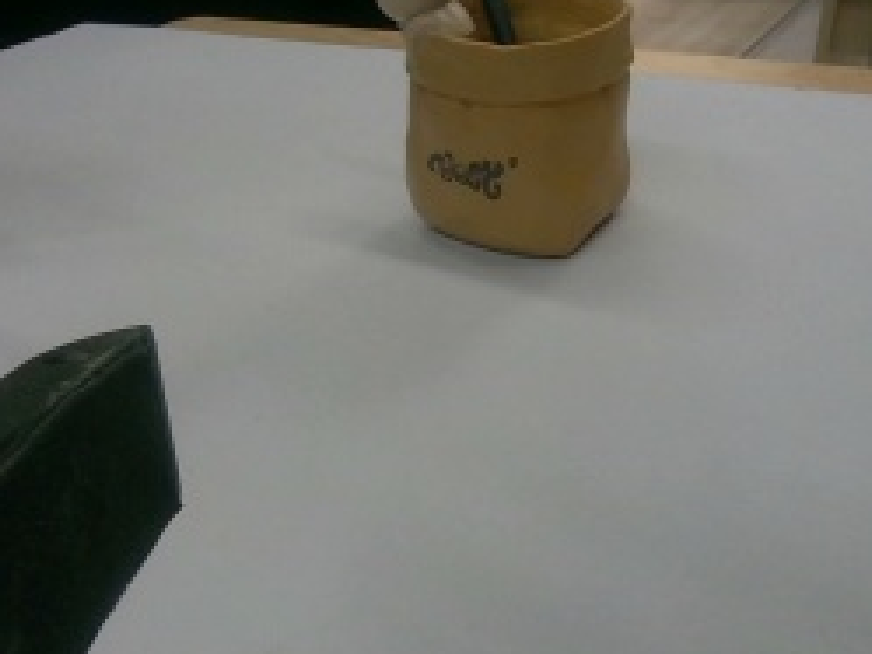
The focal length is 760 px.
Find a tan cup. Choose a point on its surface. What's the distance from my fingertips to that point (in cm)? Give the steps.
Where the fingertips would meet: at (556, 414), depth ~ 11.2 cm
Tan cup: at (516, 141), depth ~ 25.3 cm
Ahead = object depth - fingertip depth = 25.3 - 11.2 = 14.1 cm
Right of the fingertips ~ -0.2 cm
Down from the fingertips ~ -8.2 cm
Straight-line distance = sqrt(ahead**2 + right**2 + down**2) = sqrt(14.1**2 + (-0.2)**2 + (-8.2)**2) = 16.3 cm
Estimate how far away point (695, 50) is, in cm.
252.4
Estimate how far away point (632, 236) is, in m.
0.288
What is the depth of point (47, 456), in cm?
6.6
